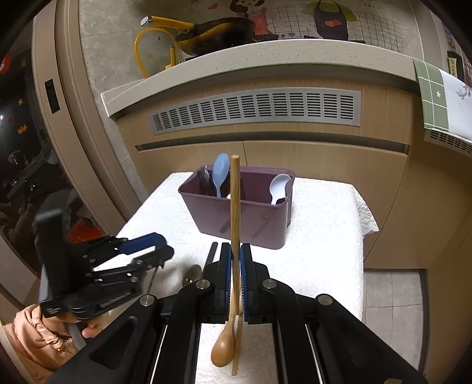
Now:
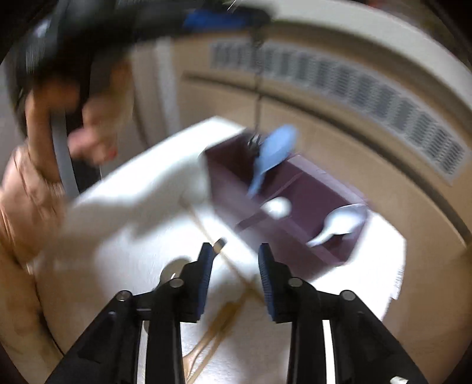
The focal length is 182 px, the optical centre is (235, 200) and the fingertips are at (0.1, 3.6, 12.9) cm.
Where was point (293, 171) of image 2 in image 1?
[237, 176]
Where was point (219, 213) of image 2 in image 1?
[203, 230]
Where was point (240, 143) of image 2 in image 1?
[199, 175]
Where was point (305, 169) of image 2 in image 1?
[242, 170]
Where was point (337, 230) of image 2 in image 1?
[279, 196]
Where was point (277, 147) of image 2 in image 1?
[221, 167]
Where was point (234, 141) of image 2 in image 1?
[195, 175]
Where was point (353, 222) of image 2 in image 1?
[285, 185]
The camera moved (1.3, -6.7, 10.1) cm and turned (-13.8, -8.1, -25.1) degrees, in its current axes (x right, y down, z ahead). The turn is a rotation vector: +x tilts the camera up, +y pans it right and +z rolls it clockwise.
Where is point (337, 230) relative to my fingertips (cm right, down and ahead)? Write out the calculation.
In image 1: (279, 196)
Lens distortion: too large to triangulate
Estimated depth ≈ 17.1 cm
Right of the camera ≈ 11.1 cm
Down from the camera ≈ 3.2 cm
Offset = (right, down, depth) - fingertips = (11.1, 3.2, 17.1) - (0.1, 3.6, 12.9) = (11.0, -0.4, 4.2) cm
Would the fingertips close on that exact spot? no
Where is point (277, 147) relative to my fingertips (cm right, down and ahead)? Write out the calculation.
In image 1: (221, 167)
Lens distortion: too large to triangulate
Estimated depth ≈ 19.6 cm
Right of the camera ≈ 4.8 cm
Down from the camera ≈ -6.0 cm
Offset = (right, down, depth) - fingertips = (4.8, -6.0, 19.6) - (0.1, 3.6, 12.9) = (4.7, -9.6, 6.7) cm
Would the fingertips close on that exact spot? no
